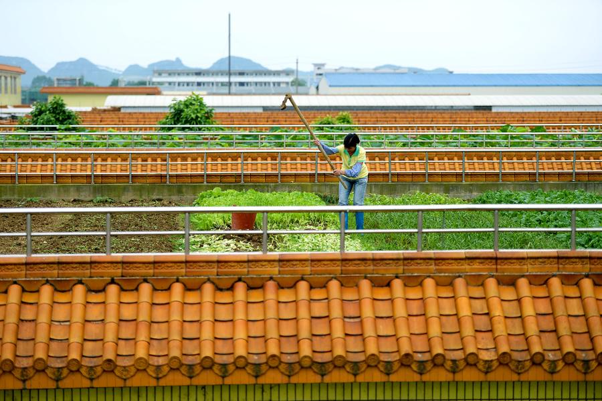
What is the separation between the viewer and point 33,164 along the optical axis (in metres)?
19.1

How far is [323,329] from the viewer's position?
750cm

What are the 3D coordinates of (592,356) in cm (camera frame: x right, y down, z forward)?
(246, 132, 732)

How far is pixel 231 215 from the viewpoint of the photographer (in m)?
12.8

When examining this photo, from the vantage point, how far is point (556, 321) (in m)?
7.55

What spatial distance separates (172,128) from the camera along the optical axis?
31234 mm

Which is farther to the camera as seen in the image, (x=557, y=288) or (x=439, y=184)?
(x=439, y=184)

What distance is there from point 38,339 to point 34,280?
2.00 ft

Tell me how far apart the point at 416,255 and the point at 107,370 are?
287cm

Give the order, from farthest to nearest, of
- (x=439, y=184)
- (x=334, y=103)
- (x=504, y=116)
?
(x=334, y=103)
(x=504, y=116)
(x=439, y=184)

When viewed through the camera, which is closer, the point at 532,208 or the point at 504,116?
the point at 532,208

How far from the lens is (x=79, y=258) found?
7633mm

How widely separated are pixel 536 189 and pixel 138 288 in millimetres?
13162

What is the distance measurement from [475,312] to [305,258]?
157 centimetres

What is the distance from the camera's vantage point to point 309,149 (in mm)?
18547

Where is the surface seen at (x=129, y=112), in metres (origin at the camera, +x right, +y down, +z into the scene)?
(-9.62, -4.95, 48.59)

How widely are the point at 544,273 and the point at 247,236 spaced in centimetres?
554

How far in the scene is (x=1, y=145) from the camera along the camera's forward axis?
26500mm

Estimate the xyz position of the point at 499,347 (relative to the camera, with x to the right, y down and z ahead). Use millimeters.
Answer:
(1676, 1244, 7324)

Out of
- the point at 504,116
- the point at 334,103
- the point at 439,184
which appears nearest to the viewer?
the point at 439,184

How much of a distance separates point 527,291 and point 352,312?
5.20ft

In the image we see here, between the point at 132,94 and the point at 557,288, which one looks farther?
the point at 132,94

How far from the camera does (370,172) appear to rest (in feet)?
62.6
